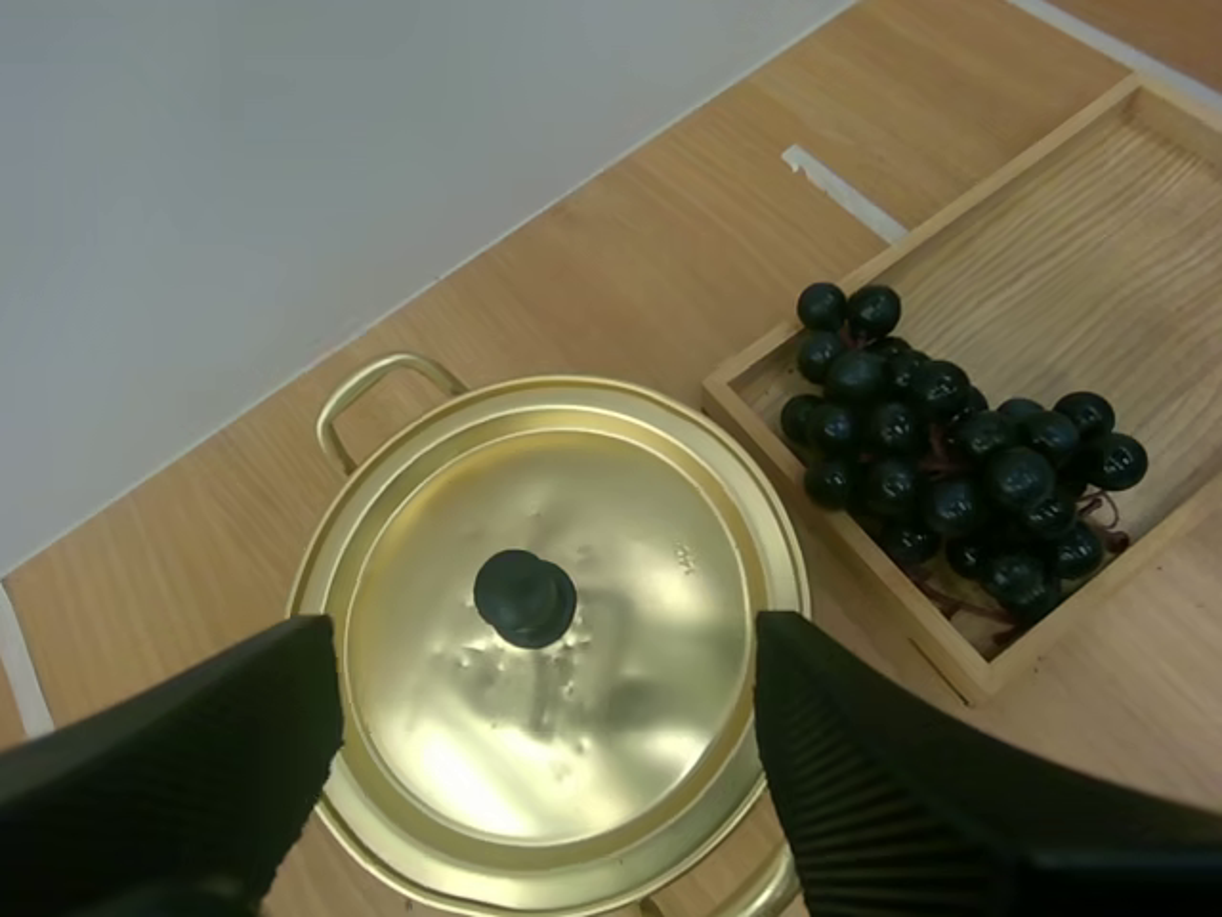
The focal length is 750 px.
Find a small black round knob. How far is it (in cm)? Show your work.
Position in the image: (524, 593)
Endpoints: (504, 637), (543, 560)
Size in pixels = √((543 - 504)² + (637 - 560)²) = 86 px
Actual size ≈ 2.5 cm
Depth = focal length × actual size / size in pixels = 750 × 2.5 / 86 = 21.8 cm
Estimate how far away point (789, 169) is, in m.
0.38
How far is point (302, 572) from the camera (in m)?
0.25
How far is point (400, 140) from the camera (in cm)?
31.8
